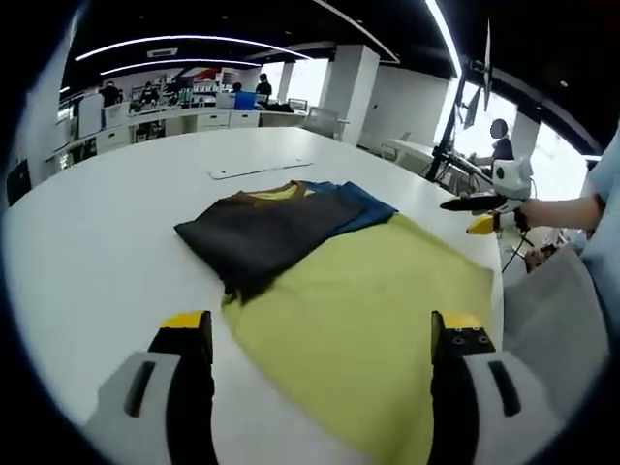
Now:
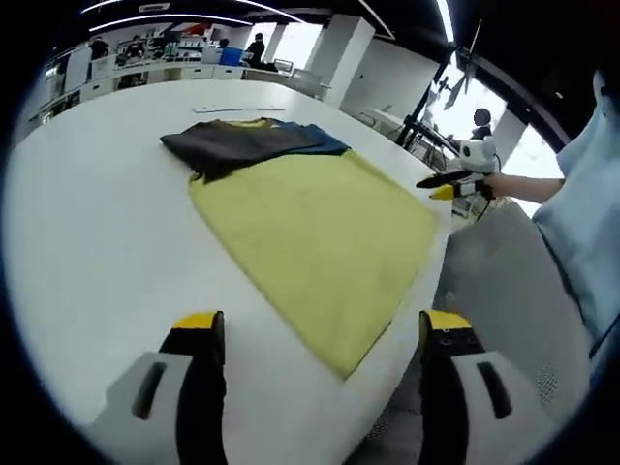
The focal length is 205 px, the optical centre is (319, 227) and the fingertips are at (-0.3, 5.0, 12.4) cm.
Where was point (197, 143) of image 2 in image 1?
[222, 241]
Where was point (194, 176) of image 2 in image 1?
[227, 298]
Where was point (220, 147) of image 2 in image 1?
[250, 245]
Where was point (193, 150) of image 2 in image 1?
[217, 254]
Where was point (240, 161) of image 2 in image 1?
[279, 267]
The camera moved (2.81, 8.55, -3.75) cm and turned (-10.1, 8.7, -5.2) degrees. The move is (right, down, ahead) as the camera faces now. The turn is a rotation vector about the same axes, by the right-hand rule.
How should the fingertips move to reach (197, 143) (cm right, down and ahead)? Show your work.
Match in image 1: (222, 241)
Lens distortion: too large to triangulate
Depth by eye ≈ 23.9 cm
Right of the camera ≈ -17.7 cm
Down from the camera ≈ -12.1 cm
Offset = (right, down, depth) - fingertips = (-17.7, -12.1, 23.9) - (-0.3, 5.0, 12.4) = (-17.4, -17.1, 11.5) cm
Would the fingertips close on that exact spot? no
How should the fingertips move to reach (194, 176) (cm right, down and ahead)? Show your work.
Match in image 1: (227, 298)
Lens distortion: too large to triangulate
Depth by eye ≈ 20.0 cm
Right of the camera ≈ -14.5 cm
Down from the camera ≈ -5.9 cm
Offset = (right, down, depth) - fingertips = (-14.5, -5.9, 20.0) - (-0.3, 5.0, 12.4) = (-14.2, -10.9, 7.6) cm
Would the fingertips close on that exact spot? no
